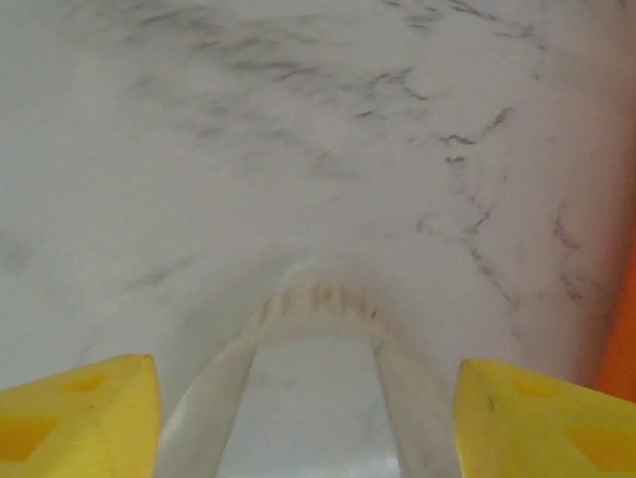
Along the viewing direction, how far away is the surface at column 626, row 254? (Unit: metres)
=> 0.217 metres
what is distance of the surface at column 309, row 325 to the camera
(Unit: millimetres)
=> 181 millimetres
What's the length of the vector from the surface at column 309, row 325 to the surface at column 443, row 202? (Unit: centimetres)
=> 6.0 centimetres
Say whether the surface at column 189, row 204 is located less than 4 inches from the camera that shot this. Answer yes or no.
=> No
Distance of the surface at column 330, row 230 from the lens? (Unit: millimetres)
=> 178 millimetres
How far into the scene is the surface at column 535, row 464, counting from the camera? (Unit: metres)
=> 0.067 metres
